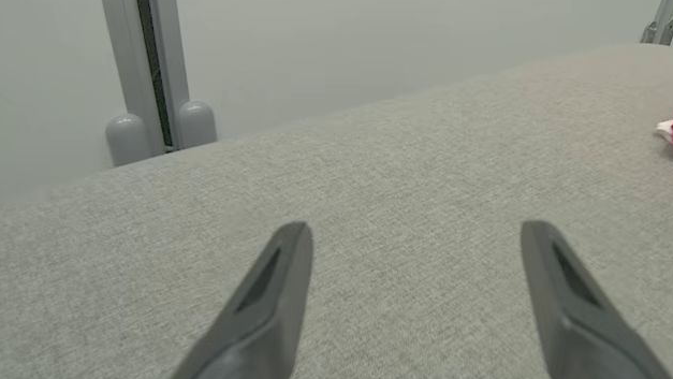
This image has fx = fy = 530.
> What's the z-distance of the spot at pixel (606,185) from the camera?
about 277 mm
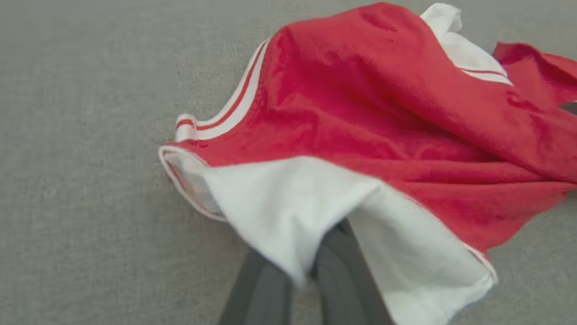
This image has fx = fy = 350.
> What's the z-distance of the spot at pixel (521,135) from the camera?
about 207 mm
